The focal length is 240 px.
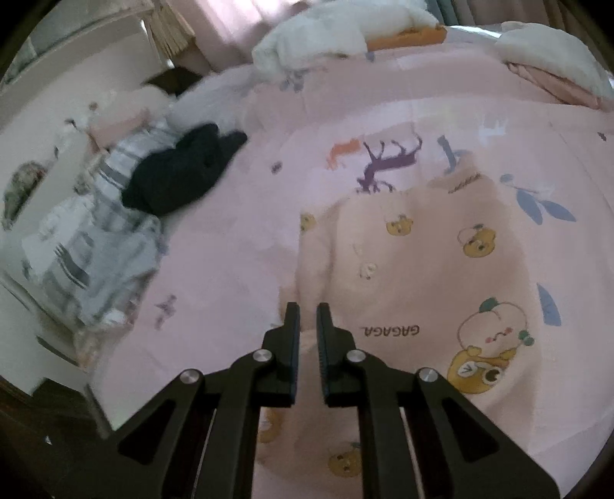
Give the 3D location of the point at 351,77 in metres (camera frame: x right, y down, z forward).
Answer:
(0.091, -0.358, 0.386)

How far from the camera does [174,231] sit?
1.345 ft

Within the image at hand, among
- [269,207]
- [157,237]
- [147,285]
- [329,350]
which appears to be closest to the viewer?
[329,350]

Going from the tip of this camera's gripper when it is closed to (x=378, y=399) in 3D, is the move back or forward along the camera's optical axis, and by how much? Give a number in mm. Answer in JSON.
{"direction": "back", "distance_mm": 73}

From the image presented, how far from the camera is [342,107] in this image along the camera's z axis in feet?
1.30

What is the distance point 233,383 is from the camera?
2.51 inches

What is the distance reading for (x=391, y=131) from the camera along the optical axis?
271 millimetres

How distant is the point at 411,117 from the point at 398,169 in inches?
5.03

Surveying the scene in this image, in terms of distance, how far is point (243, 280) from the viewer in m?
0.23

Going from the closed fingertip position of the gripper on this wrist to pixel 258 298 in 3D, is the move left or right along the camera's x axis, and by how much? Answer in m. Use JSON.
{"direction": "left", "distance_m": 0.045}

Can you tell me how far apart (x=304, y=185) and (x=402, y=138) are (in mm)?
139

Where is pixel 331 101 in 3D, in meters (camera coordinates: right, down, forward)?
(0.049, -0.305, 0.411)

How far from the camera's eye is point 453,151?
205 millimetres

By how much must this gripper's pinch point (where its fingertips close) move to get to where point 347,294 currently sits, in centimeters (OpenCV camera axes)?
(2.3, -1.1, 0.9)

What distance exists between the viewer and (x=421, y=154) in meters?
0.22

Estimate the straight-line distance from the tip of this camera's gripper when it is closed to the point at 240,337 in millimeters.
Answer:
94

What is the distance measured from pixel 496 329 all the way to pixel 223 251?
10.95 inches

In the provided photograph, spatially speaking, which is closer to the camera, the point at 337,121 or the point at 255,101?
the point at 337,121

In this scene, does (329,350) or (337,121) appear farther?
(337,121)

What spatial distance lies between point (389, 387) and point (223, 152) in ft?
1.72

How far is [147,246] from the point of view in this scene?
0.37 meters

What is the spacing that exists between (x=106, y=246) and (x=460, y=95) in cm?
76.0

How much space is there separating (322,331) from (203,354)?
0.16 m

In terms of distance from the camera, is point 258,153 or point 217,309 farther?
point 258,153

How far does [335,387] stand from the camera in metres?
0.07

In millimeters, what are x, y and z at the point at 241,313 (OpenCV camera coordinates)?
(-61, 57, 207)

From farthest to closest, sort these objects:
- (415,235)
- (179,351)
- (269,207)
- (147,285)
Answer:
(147,285), (269,207), (179,351), (415,235)
